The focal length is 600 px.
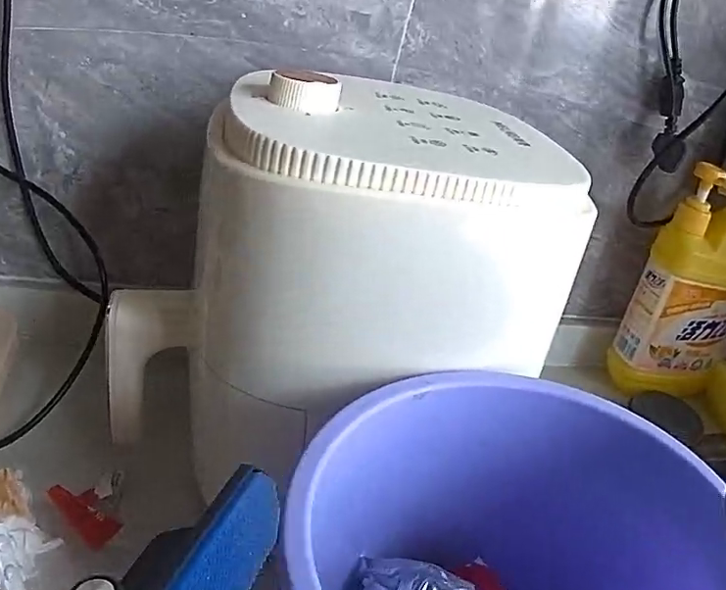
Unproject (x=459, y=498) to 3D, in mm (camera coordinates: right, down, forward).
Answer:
(46, 103, 292)

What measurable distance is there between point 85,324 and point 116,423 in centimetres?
15.1

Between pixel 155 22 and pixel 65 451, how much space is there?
1.016 feet

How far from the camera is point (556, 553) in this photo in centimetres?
28.9

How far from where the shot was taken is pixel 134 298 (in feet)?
1.12

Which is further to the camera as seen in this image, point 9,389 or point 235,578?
point 9,389

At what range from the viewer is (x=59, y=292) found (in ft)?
1.56

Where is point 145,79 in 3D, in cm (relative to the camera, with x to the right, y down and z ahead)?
(-17.0, -15.8, 41.4)

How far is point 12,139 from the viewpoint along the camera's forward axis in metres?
0.41

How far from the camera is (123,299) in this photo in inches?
13.37

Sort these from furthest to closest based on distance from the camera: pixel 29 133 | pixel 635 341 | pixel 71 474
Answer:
pixel 635 341 > pixel 29 133 > pixel 71 474

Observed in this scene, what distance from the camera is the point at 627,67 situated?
0.46 m

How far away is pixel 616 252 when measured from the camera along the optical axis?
1.811 feet

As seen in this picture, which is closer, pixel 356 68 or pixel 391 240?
pixel 391 240

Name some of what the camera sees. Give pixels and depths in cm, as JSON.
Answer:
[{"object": "cream cylindrical appliance", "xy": [392, 256], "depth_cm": 24.9}, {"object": "round purple plastic bucket", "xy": [529, 589], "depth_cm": 30.0}]

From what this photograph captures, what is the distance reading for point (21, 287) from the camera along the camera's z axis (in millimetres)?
471

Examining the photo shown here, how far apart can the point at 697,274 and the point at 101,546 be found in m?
0.52
